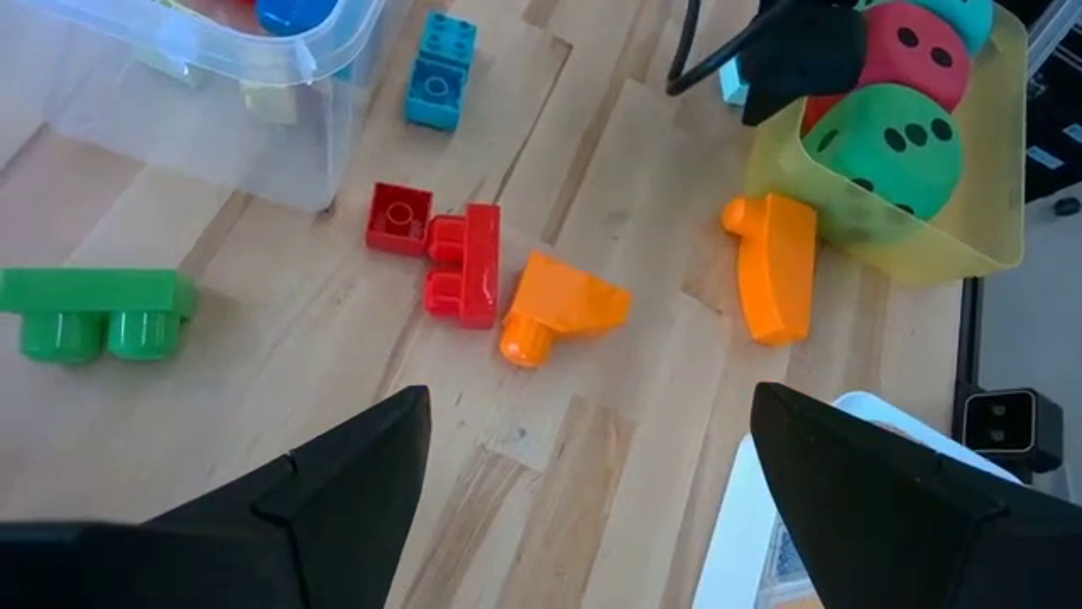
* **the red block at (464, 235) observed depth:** 12.0 in
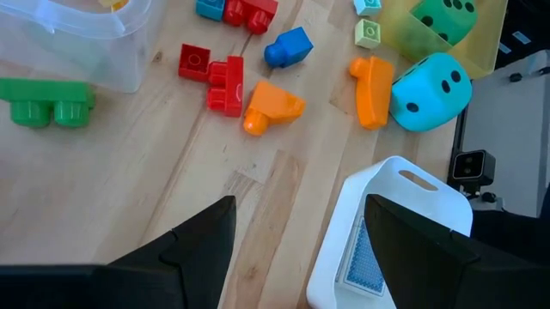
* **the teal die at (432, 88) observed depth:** 13.8 in
